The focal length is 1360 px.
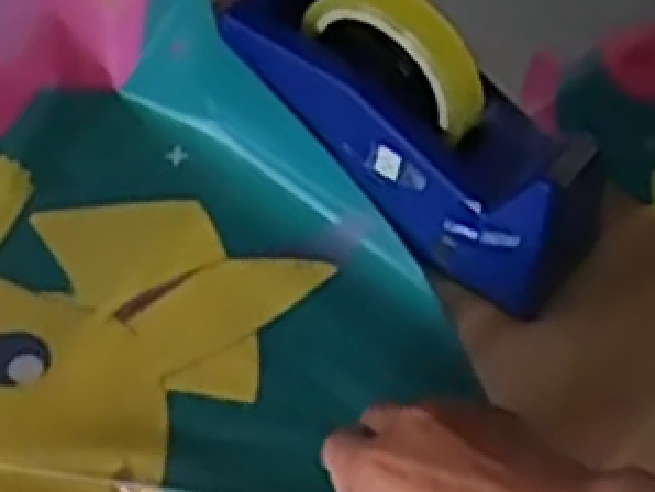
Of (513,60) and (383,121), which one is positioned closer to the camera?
(383,121)

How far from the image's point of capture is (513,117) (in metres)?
0.68

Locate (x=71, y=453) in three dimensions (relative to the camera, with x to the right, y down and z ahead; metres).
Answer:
(-0.121, 0.099, 0.650)

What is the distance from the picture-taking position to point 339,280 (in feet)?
2.31

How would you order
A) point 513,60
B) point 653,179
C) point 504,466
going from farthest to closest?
point 513,60 > point 653,179 > point 504,466

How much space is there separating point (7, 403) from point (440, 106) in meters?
0.26

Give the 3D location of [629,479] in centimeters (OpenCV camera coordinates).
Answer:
(11.7, 9.1, 51.7)

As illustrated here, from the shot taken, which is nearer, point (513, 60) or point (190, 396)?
point (190, 396)

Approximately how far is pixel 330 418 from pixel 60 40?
283 millimetres

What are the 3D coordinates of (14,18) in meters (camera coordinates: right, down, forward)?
(-0.176, -0.128, 0.783)

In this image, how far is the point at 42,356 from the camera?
2.257 ft

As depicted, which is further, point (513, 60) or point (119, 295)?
point (513, 60)

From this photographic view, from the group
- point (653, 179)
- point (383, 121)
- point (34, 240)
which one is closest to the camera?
point (383, 121)

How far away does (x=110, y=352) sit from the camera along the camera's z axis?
690 mm

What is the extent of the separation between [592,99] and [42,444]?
2.827ft

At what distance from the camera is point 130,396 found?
67.7 centimetres

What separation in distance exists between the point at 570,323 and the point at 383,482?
185mm

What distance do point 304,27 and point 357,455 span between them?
231mm

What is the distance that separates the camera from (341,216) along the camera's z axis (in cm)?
71.2

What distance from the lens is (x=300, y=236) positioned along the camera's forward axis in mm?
733

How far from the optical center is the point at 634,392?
691 mm

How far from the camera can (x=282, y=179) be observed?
726 millimetres

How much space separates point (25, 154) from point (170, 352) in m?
0.15
